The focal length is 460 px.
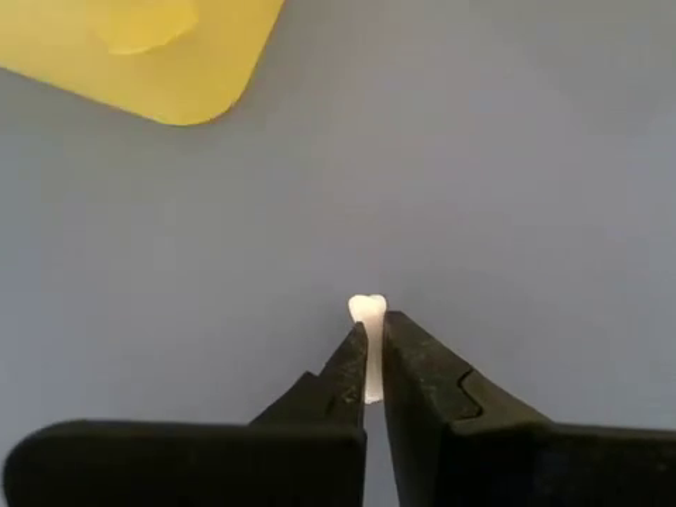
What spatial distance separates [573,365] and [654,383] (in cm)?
1.9

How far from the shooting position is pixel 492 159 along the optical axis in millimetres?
124

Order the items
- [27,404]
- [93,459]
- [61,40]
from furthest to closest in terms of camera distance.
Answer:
[27,404]
[61,40]
[93,459]

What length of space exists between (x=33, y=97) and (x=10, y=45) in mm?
24

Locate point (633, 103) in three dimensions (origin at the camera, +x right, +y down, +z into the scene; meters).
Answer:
(0.079, -0.040, 0.126)

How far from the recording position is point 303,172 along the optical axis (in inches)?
4.87

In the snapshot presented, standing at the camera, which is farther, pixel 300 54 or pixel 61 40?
pixel 300 54

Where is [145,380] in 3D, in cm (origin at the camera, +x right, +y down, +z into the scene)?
(-4.9, 3.3, 11.4)

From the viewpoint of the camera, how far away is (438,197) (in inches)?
4.79

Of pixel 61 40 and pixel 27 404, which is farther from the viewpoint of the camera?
pixel 27 404

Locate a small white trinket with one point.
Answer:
(366, 313)

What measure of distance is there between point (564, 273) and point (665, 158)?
4.2cm

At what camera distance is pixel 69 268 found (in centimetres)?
12.0

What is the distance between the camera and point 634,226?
0.120m

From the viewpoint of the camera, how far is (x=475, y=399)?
0.066 meters

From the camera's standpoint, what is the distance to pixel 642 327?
0.115 metres

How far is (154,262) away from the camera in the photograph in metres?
0.120
